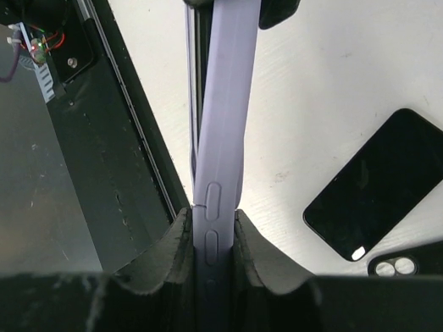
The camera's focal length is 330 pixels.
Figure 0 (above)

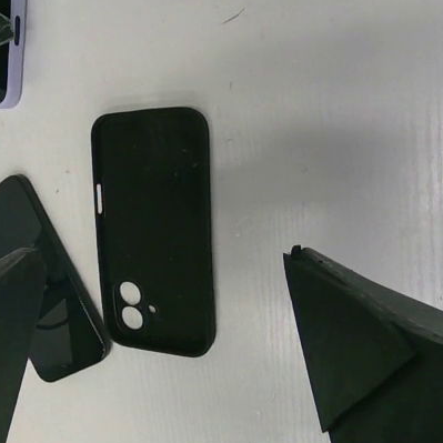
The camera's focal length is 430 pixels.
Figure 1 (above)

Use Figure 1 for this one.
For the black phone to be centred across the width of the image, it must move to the right.
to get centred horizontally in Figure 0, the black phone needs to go left.
